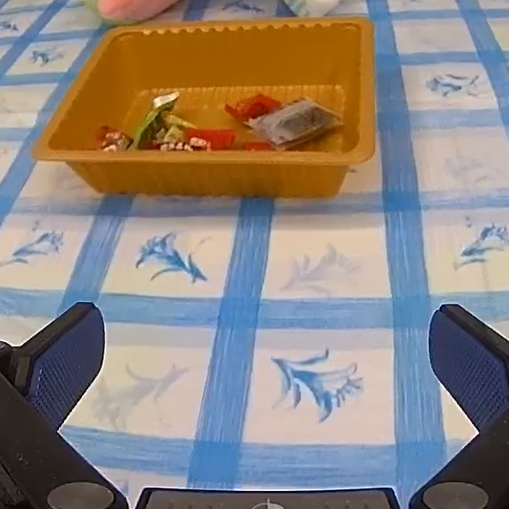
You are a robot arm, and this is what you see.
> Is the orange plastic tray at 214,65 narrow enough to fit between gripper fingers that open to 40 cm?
yes
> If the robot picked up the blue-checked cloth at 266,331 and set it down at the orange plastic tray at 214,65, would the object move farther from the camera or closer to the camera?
farther
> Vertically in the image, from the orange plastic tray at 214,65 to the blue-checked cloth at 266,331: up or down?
down
